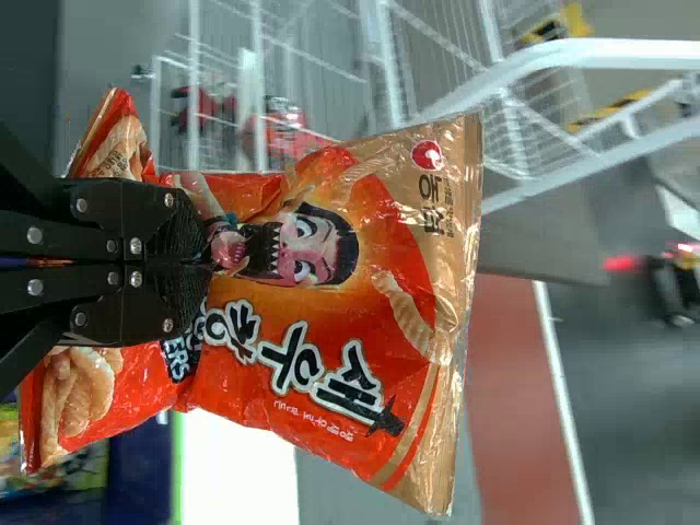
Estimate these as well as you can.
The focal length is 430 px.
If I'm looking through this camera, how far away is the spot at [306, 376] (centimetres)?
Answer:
Approx. 17.0 cm
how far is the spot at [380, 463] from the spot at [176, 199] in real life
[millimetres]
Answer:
Approx. 122 mm
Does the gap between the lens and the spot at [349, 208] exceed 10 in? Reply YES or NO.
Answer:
NO
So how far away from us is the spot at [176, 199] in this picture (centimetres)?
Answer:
Approx. 15.0 cm
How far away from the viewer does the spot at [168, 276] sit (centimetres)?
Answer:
Approx. 14.6 cm
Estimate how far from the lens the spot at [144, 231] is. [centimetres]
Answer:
Approx. 13.4 cm
